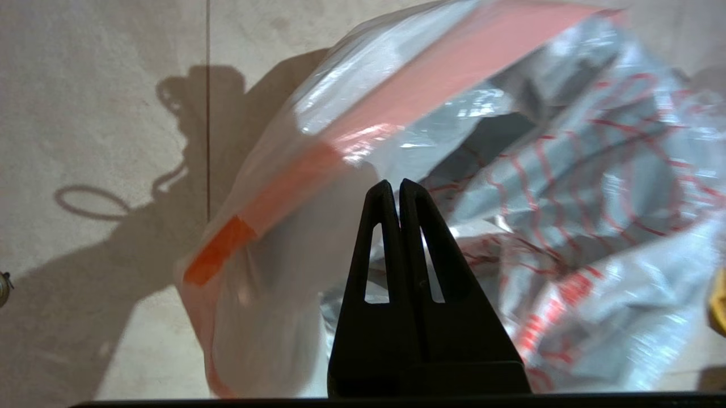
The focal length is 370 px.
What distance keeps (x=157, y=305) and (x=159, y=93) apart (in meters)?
0.23

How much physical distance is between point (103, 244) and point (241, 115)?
19.9 centimetres

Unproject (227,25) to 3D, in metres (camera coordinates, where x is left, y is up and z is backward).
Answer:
(0.143, 0.196, -0.390)

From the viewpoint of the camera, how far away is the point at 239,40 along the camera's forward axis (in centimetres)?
39.6

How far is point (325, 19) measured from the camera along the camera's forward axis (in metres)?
0.41

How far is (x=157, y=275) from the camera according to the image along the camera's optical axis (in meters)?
0.40

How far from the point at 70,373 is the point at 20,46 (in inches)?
13.26

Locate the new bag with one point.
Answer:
(568, 186)

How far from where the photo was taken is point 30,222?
0.37 m

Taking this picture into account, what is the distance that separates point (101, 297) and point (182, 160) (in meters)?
0.17

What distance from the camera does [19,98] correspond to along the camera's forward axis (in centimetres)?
36.1

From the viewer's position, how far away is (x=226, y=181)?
411mm

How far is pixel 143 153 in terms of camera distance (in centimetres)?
38.9

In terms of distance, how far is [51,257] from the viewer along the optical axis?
1.248 feet

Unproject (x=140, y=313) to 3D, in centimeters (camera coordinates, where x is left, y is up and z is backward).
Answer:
(24.4, -11.5, -40.5)
